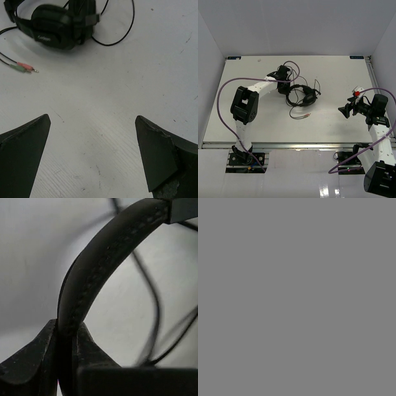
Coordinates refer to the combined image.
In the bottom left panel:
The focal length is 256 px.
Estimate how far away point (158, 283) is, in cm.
17.2
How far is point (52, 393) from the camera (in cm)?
9.8
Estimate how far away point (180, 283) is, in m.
0.175
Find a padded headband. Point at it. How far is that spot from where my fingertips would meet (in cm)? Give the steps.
Where the fingertips would meet: pixel (67, 327), depth ≈ 14.9 cm
Padded headband: pixel (101, 250), depth ≈ 10.7 cm
Ahead = object depth - fingertip depth = 10.7 - 14.9 = -4.2 cm
Right of the fingertips ≈ 1.6 cm
Down from the fingertips ≈ -3.7 cm
Total distance = √(ahead² + right² + down²) = √((-4.2)² + 1.6² + (-3.7)²) = 5.8 cm
